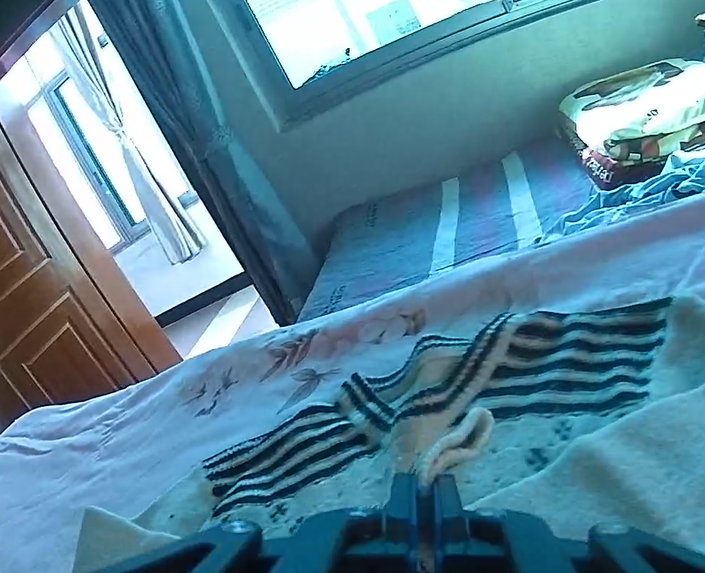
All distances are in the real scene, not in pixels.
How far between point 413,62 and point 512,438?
1.642 meters

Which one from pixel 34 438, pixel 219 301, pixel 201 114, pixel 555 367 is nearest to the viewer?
pixel 555 367

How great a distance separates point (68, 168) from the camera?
3800 millimetres

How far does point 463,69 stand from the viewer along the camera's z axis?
65.53 inches

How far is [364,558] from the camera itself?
91 mm

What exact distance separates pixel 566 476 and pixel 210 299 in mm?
3321

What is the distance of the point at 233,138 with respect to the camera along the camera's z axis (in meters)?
1.839

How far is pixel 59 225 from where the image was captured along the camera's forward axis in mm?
2259

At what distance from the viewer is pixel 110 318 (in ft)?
7.761

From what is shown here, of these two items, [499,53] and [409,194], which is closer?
[499,53]

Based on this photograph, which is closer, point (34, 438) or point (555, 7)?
point (34, 438)

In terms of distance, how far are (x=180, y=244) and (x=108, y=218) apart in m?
0.765

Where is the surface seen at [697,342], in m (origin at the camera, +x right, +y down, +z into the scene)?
(0.176, 0.025, 0.248)

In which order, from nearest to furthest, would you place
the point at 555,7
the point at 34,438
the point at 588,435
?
1. the point at 588,435
2. the point at 34,438
3. the point at 555,7

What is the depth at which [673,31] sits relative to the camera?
145.6 cm

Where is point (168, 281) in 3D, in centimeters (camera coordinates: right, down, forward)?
(-124.5, -5.5, 366.4)

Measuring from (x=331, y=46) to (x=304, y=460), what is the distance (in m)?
1.840

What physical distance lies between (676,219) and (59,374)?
7.278ft

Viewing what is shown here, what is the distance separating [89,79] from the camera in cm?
340.5

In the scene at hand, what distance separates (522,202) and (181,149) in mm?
1203

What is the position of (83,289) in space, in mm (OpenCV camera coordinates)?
(-1193, -15, 2279)

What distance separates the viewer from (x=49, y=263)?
2157 millimetres

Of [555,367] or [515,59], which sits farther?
[515,59]
